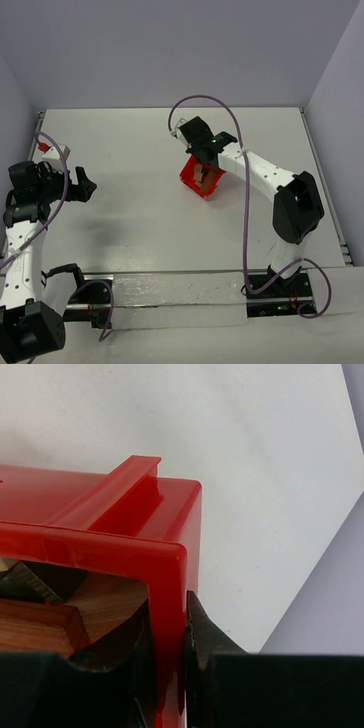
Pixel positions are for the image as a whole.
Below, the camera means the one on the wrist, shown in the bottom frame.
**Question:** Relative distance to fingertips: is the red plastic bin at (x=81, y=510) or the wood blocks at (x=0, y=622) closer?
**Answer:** red plastic bin

